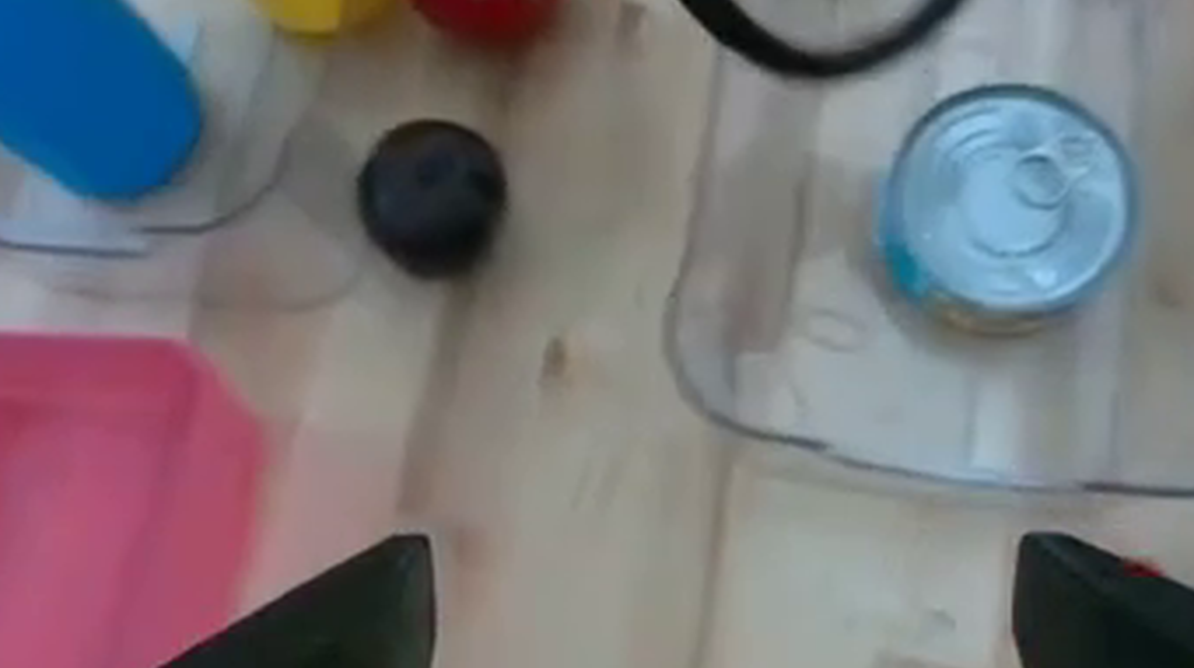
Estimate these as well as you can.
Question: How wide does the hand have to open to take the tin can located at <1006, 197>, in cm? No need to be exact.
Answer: 9

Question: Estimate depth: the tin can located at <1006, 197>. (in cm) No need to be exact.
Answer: 40

